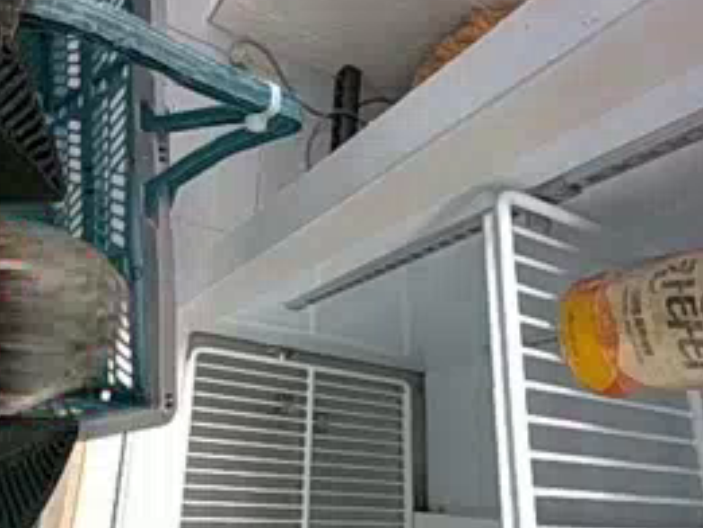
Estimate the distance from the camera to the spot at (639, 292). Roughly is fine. 291 millimetres.
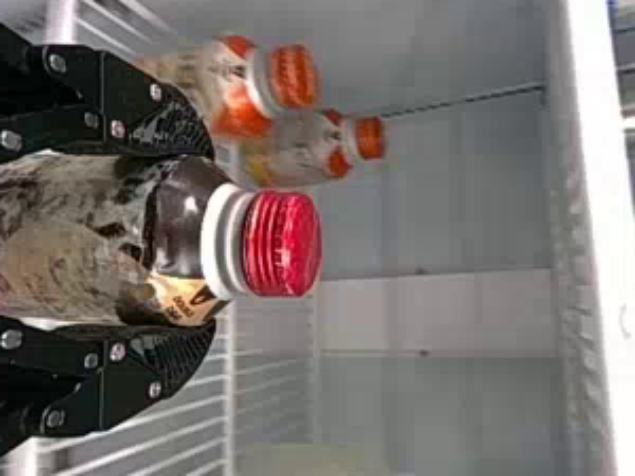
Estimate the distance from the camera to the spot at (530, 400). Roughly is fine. 455 millimetres.
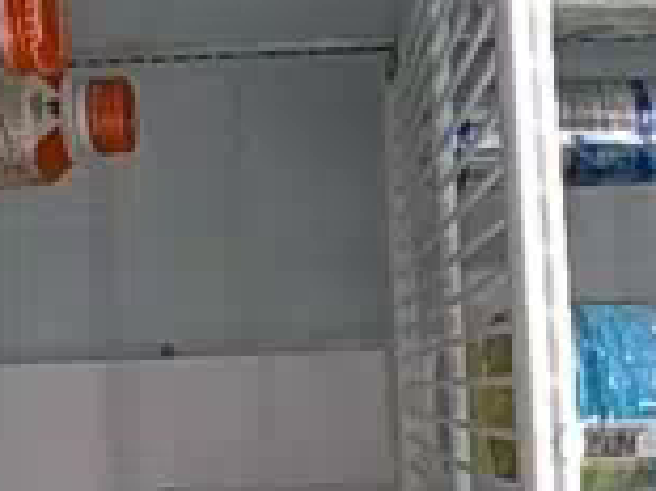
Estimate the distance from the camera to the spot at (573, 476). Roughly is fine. 242 millimetres.
